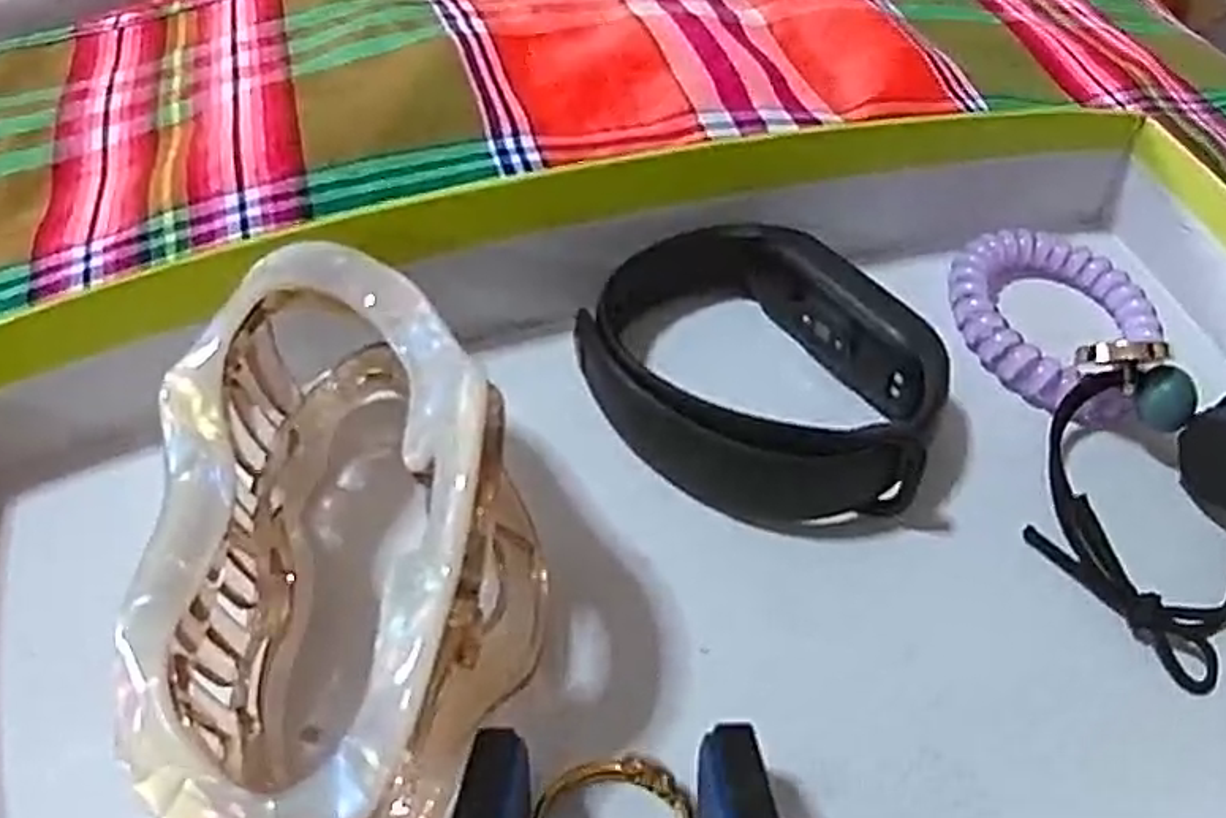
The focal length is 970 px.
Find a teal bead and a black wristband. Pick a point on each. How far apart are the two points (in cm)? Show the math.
Teal bead: at (1161, 399), depth ≈ 16.5 cm
Black wristband: at (766, 470), depth ≈ 15.3 cm
Offset across the image ≈ 8.3 cm
Depth offset = 16.5 − 15.3 = 1.2 cm
Distance = √(offset across the image² + depth offset²) = √(8.3² + 1.2²) = 8.4 cm
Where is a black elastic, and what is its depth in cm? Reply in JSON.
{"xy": [1179, 635], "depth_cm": 15.1}
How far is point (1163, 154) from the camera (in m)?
0.198
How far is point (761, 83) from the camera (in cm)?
23.7
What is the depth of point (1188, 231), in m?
0.199
